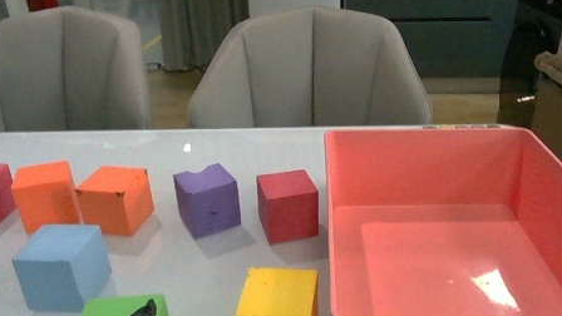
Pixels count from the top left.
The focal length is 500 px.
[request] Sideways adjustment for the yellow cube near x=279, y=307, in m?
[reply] Estimate: 0.027 m to the left.
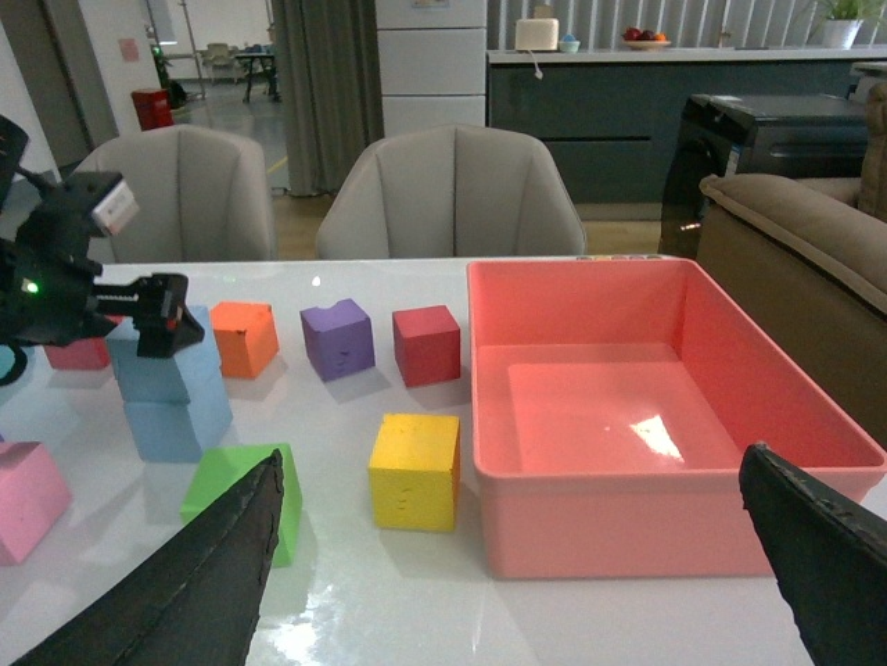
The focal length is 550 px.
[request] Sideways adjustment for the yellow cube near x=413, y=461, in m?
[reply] Estimate: 0.030 m to the left.
